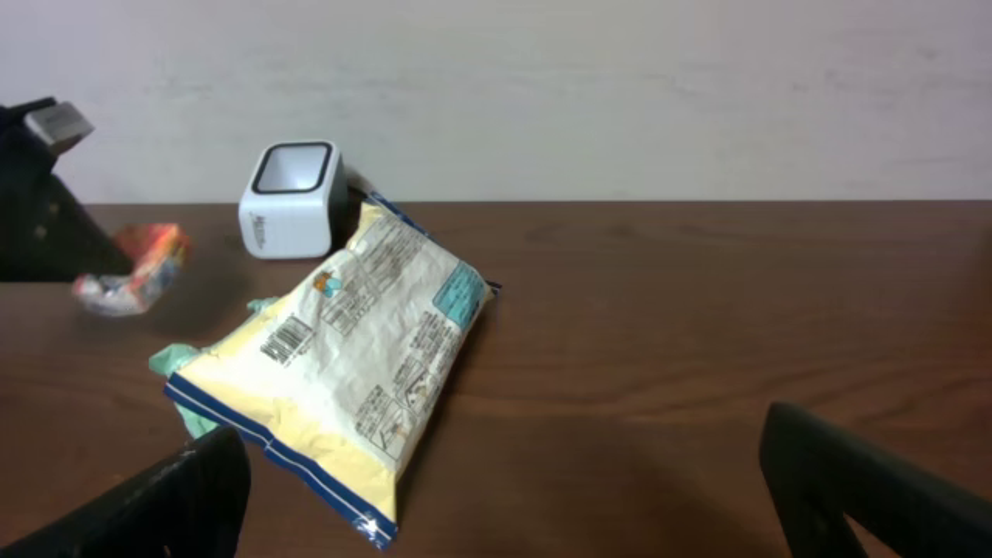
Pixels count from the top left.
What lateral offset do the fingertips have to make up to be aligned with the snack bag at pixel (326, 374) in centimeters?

left 8.6 cm

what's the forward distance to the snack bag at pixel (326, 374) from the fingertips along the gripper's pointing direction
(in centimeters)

14.3 cm

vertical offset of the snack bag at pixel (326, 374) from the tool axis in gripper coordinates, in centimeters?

down 8.2 cm

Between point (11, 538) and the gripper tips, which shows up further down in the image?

point (11, 538)

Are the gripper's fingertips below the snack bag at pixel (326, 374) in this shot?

yes

